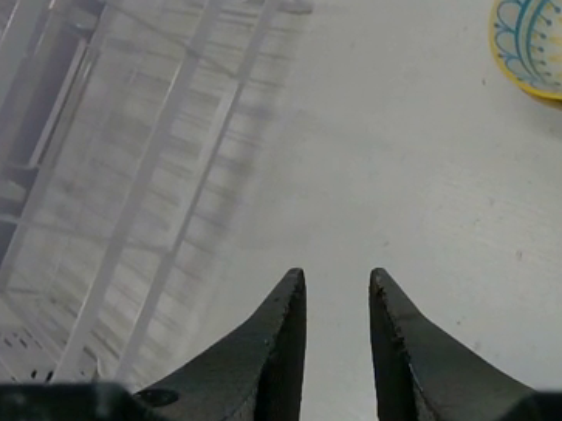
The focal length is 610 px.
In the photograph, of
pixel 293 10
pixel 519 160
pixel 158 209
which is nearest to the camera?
pixel 519 160

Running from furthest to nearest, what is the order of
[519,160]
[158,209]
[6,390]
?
[158,209] → [519,160] → [6,390]

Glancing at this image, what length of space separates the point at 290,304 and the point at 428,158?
0.347 metres

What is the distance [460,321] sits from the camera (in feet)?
1.301

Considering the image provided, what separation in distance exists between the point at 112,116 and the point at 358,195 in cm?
38.3

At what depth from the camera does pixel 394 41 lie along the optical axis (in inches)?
19.23

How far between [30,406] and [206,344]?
52.4 cm

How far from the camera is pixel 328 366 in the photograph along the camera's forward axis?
45.7 centimetres

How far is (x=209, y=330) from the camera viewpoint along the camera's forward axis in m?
0.548

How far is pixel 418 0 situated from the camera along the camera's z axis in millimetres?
481

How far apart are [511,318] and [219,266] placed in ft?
0.897

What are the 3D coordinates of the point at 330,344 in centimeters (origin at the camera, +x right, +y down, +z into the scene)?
(3.8, 10.1, 46.1)

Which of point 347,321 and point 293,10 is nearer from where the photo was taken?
point 347,321

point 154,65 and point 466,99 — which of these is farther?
point 154,65

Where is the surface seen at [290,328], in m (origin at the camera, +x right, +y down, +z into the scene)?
(0.002, 0.021, 0.110)

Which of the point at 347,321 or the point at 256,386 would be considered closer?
the point at 256,386

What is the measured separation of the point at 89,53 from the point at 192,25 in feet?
0.665

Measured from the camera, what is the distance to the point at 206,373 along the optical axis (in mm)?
84

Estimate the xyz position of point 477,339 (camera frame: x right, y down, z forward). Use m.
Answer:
(0.127, 0.084, 0.385)

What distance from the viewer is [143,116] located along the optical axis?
2.288ft

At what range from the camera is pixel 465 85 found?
0.435 metres

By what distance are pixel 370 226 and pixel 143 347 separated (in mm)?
271

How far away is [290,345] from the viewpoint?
0.310ft
